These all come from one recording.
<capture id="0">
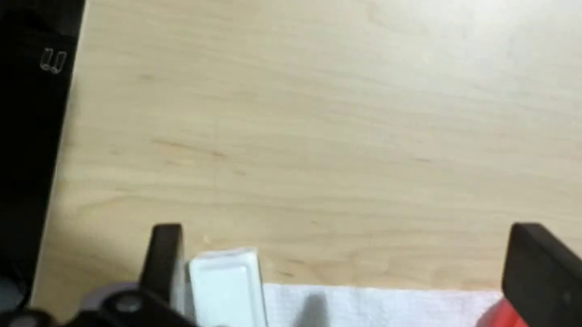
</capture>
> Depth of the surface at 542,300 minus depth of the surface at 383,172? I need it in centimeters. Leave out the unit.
-14.1
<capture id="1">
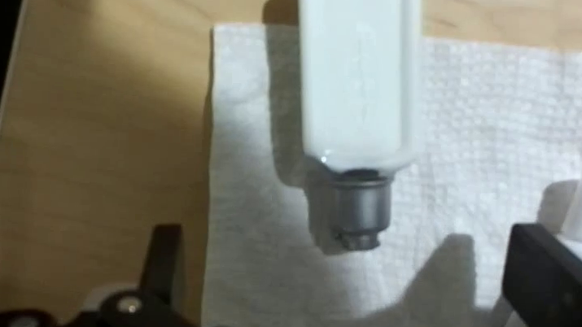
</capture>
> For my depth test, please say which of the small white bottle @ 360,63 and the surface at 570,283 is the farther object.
small white bottle @ 360,63
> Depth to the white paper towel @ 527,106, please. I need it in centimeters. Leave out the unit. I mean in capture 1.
18.2
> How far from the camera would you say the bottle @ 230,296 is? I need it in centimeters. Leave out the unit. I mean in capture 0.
26.6
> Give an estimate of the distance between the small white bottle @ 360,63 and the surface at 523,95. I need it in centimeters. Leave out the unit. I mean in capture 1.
5.5
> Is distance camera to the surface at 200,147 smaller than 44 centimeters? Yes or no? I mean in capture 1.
yes
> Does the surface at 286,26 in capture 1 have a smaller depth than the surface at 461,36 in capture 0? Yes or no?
yes
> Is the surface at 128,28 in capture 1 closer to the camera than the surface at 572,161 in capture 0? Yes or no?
yes
